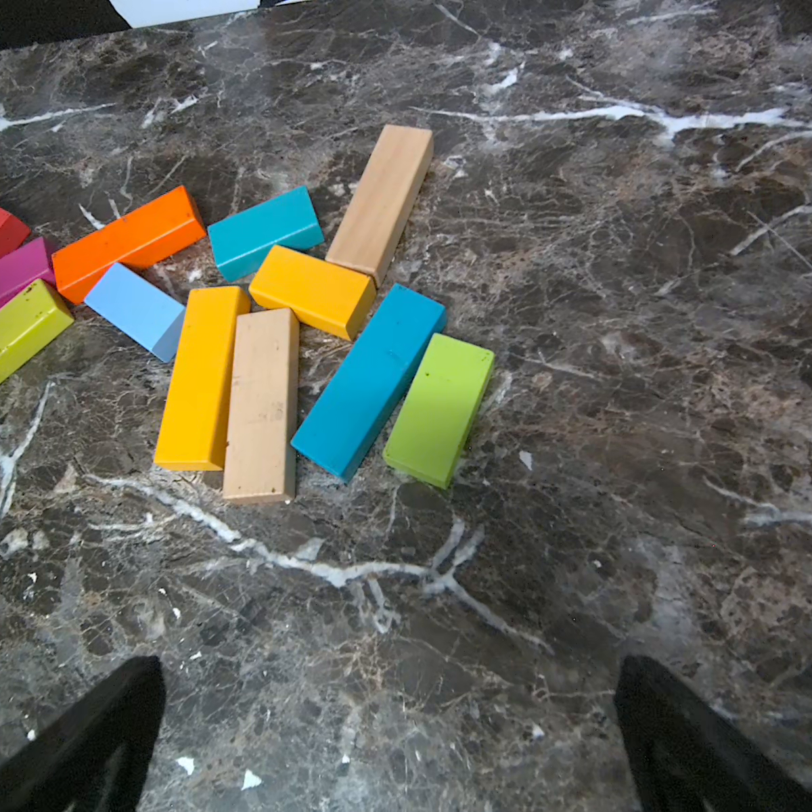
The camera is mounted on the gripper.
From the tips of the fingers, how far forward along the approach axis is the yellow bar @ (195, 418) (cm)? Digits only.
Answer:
13
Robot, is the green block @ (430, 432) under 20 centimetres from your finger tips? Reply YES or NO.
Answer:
YES
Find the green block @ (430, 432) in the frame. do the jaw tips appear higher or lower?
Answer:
lower
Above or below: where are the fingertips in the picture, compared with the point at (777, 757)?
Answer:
above
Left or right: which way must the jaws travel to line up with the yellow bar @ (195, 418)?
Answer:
left
